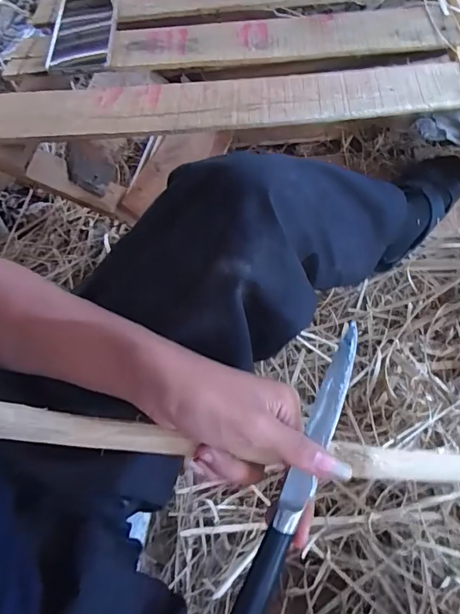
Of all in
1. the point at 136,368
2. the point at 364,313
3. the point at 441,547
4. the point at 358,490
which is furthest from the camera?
the point at 364,313

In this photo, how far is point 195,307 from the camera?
1.073 feet

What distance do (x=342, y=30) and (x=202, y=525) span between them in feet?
2.15

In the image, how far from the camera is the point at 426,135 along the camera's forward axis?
0.73 meters

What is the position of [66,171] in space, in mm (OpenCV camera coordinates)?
(-205, -184, 593)

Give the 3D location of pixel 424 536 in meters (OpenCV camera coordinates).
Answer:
(0.241, 0.269, 0.546)

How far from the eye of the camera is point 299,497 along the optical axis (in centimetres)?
30.2

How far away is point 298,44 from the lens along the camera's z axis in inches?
19.90

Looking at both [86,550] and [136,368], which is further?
[86,550]

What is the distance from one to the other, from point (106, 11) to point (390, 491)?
74.3 cm

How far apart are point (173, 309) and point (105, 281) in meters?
0.06

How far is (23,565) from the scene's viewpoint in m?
0.38

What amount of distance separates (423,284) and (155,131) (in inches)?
19.23

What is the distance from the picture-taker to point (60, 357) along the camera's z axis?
354 mm

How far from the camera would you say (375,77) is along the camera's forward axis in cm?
45.6

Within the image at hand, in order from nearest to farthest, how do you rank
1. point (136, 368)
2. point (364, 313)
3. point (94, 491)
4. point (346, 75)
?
point (136, 368)
point (94, 491)
point (346, 75)
point (364, 313)

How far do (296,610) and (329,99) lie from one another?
0.62m

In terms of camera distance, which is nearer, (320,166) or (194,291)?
(194,291)

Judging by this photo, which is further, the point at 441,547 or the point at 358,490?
the point at 358,490

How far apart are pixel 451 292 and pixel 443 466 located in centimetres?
43.5

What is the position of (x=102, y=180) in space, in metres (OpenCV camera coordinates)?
(-0.169, -0.184, 0.623)

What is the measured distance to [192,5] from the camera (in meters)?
0.56

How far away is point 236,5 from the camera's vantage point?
55.0cm
